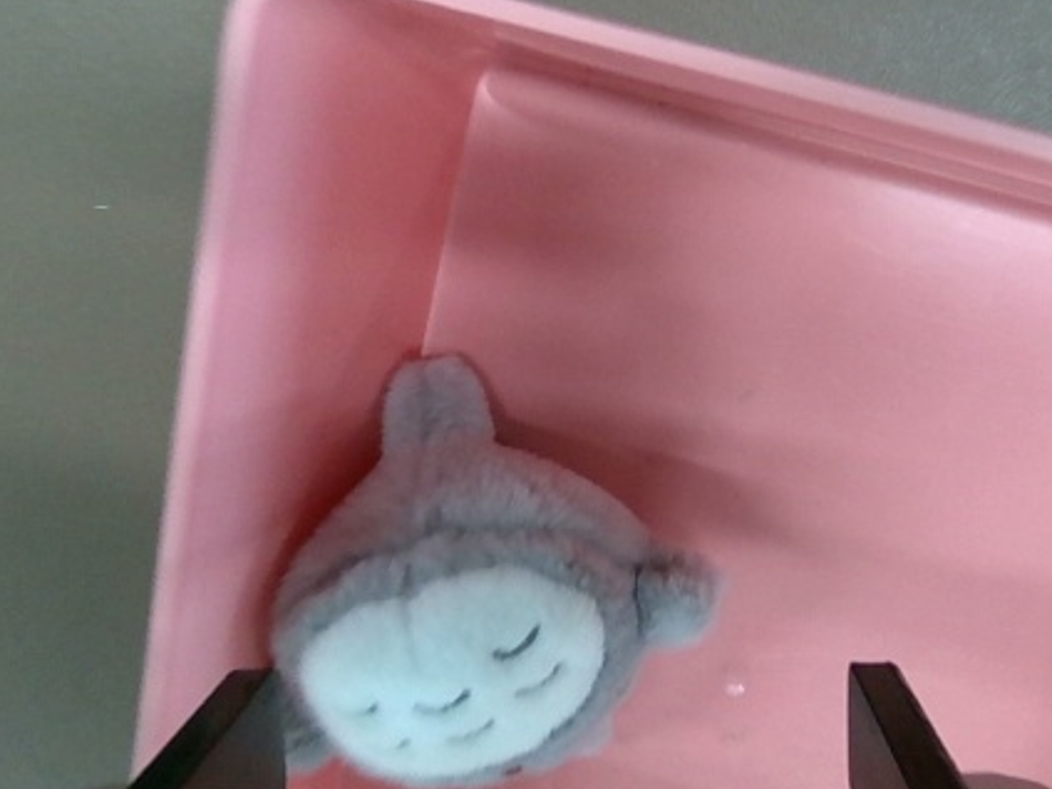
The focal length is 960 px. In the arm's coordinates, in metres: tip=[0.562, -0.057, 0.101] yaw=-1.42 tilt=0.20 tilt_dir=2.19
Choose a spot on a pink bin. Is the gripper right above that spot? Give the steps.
Pink bin: at (946, 383)
Going straight down, the gripper lands at: (634, 521)
Offset right in the image ≈ 0.075 m
Offset up in the image ≈ 0.029 m
Image right, in the arm's axes = (cos(yaw), sin(yaw)) = (cos(-1.42), sin(-1.42)) = (0.150, -0.989)
Image up, in the arm's axes = (-sin(yaw), cos(yaw)) = (0.989, 0.150)
Move = offset right × image right + offset up × image up = 0.075 × (0.150, -0.989) + 0.029 × (0.989, 0.150) = (0.040, -0.070) m
Target = tip + move = (0.562, -0.057) + (0.040, -0.070) = (0.602, -0.127) m
Length of the move = √(0.040² + (-0.070)²) = 0.081 m
Lined up (within 0.02 m)? 0.081 ≥ 0.02, so no
